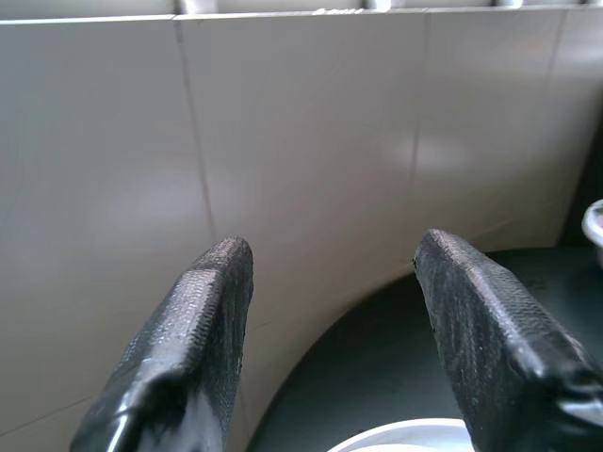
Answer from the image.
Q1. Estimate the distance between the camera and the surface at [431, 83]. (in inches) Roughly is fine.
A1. roughly 13 in

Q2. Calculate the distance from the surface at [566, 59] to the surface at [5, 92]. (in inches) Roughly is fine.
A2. roughly 20 in

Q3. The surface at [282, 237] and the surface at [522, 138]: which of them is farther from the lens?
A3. the surface at [522, 138]

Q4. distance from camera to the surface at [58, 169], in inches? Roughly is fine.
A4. roughly 8 in

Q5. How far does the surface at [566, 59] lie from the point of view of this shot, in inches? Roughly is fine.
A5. roughly 17 in

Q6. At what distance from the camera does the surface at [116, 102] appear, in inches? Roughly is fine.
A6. roughly 8 in

